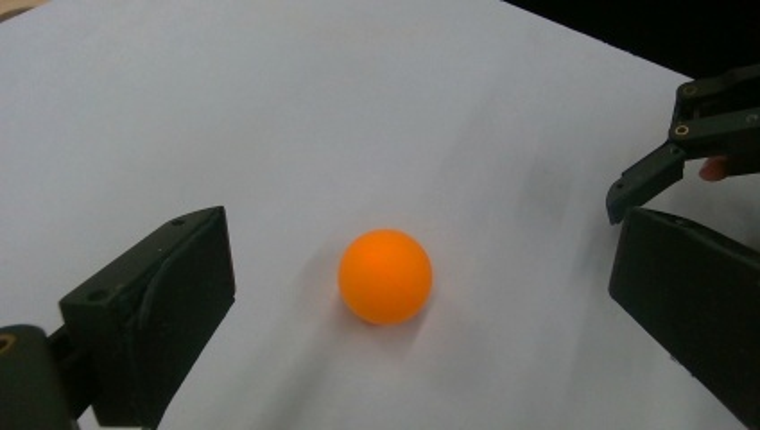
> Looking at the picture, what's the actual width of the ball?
To fit around the ball, the fingers should spread 4 centimetres.
